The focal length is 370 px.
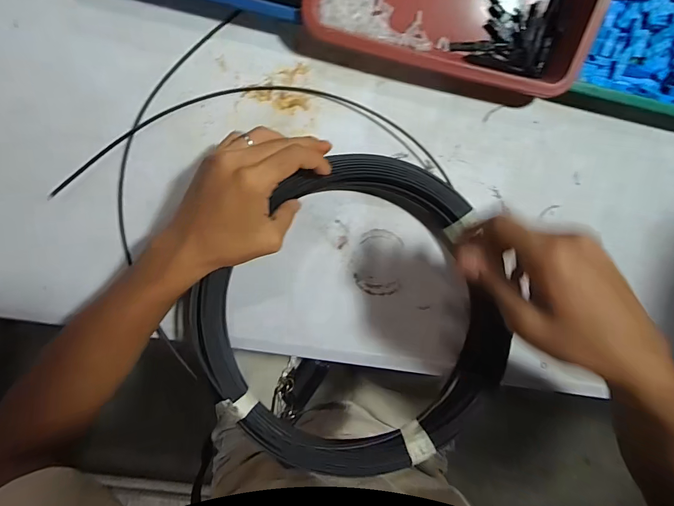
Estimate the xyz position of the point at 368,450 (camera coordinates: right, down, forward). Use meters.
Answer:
(0.028, 0.176, 0.332)

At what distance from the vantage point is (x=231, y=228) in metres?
0.28

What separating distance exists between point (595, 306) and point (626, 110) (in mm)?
312

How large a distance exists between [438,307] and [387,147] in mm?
169

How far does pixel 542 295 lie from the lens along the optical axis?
0.23 meters

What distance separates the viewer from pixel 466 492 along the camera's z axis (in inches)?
45.47

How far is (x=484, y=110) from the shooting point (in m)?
0.39

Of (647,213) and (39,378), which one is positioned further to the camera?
(647,213)

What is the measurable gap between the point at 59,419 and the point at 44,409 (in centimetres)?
1.4

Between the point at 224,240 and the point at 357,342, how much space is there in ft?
0.55

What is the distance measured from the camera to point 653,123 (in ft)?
1.36

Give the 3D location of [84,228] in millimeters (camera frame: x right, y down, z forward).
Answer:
(-230, -22, 341)

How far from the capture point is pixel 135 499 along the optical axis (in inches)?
37.97

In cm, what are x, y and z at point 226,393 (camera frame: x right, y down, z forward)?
(-9.3, 11.8, 31.3)

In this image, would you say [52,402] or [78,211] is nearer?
[52,402]

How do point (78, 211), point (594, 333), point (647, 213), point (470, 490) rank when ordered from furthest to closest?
point (470, 490)
point (647, 213)
point (78, 211)
point (594, 333)

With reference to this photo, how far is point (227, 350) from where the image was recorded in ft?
1.07

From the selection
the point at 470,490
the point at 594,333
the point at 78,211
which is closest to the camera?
the point at 594,333

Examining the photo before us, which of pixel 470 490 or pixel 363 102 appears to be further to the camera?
pixel 470 490

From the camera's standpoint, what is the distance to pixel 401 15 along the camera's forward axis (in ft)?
1.22

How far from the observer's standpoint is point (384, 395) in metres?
0.53

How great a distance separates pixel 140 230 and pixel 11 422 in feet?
0.59

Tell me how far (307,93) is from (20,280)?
313 mm
